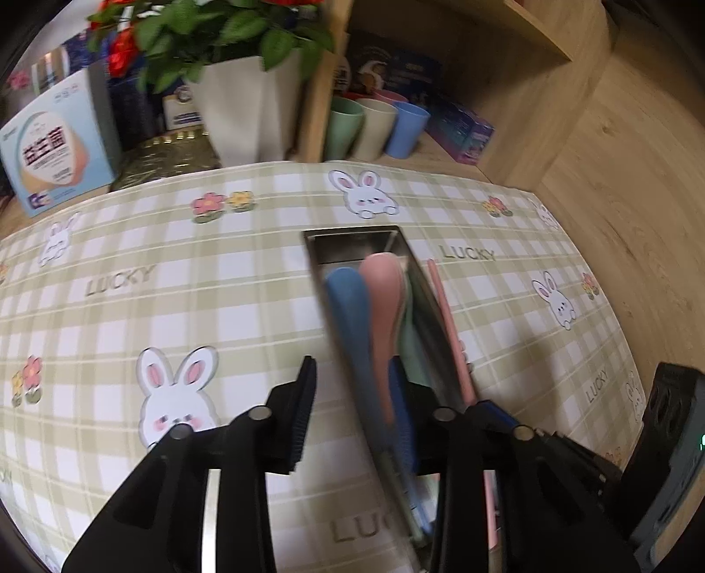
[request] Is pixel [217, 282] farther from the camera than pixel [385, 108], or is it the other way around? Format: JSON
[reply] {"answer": "pixel [385, 108]"}
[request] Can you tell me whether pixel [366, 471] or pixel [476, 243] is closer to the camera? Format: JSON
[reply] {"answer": "pixel [366, 471]"}
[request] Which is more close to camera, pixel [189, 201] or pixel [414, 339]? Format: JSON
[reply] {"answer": "pixel [414, 339]"}
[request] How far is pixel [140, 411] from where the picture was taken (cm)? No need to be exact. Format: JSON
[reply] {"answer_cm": 15}
